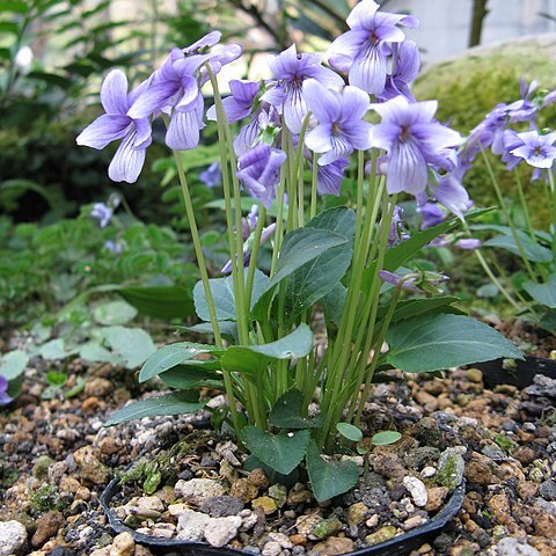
So how long's the green leaf located at 445,343 in cm? Digits only.
Answer: 2.6
how wide would u say the light purple petal with veins located at 104,131 is
In cm, please. Digits only.
Answer: 0.5
The length of the purple flower located at 183,89 is what in cm? Digits only.
Answer: 2.2
Can u tell how long the light purple petal with veins located at 104,131 is
In cm, please. Digits only.
Answer: 1.1
How wide does the green leaf located at 445,343 measure in cm? Digits only.
Answer: 1.1
